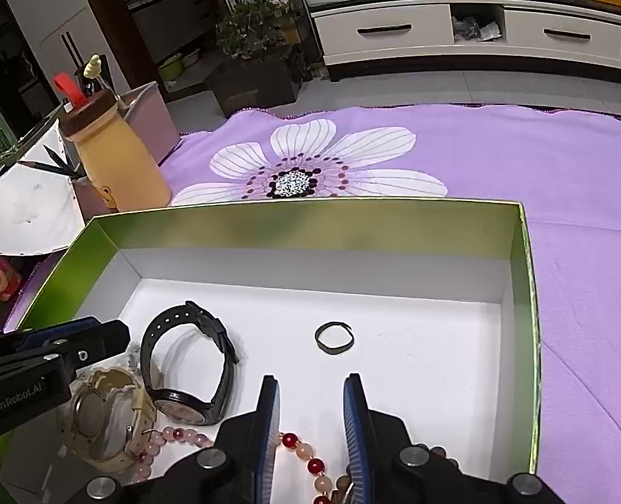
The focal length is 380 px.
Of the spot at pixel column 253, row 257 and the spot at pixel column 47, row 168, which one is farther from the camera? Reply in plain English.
The spot at pixel column 47, row 168, it's more distant.

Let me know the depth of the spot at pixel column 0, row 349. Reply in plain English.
It's about 14.7 centimetres away.

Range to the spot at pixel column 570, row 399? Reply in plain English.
Somewhere near 14.1 centimetres.

